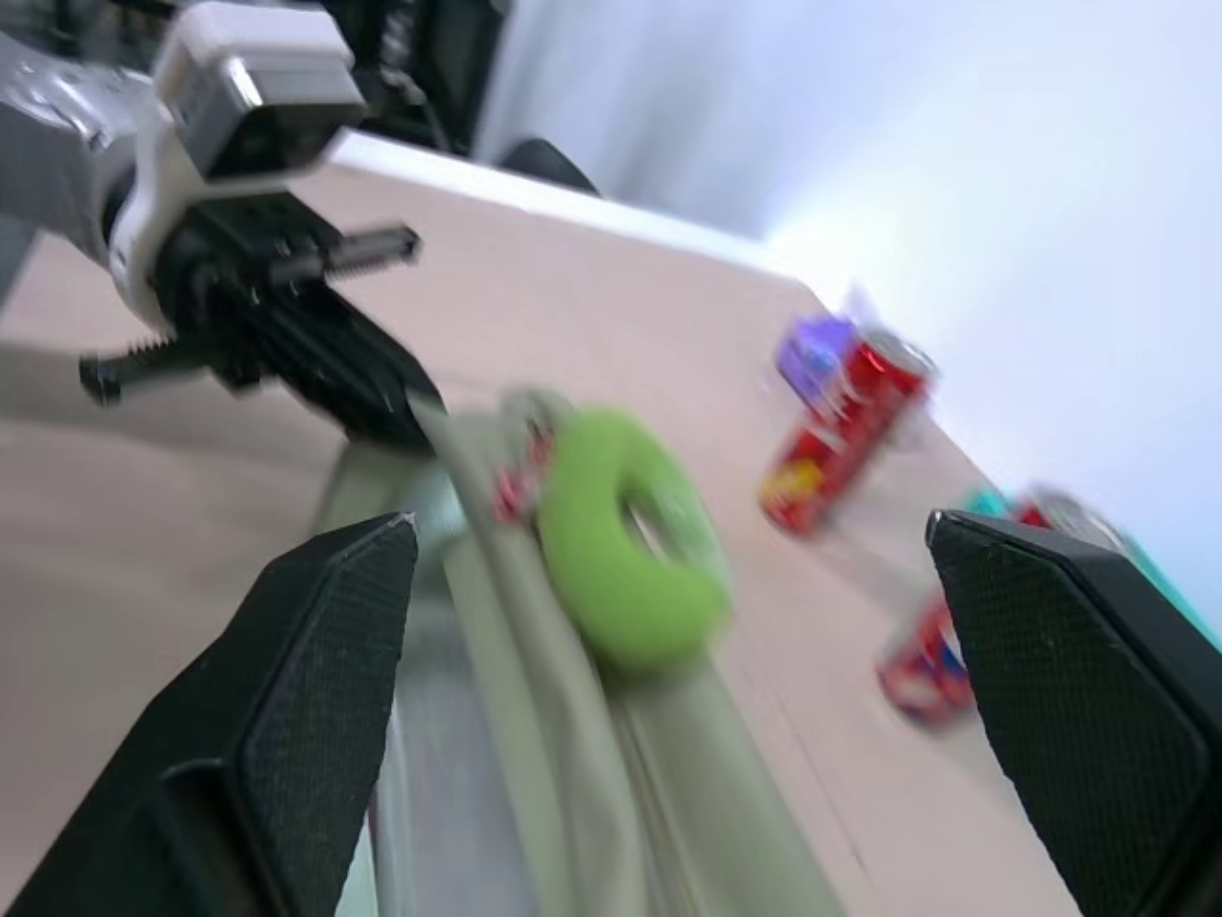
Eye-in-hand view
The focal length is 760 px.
[INFO] the green plush keychain located at (646, 606) end-to-end length: 7 cm
[INFO] the green plush keychain located at (646, 606) distance from viewpoint: 18 cm
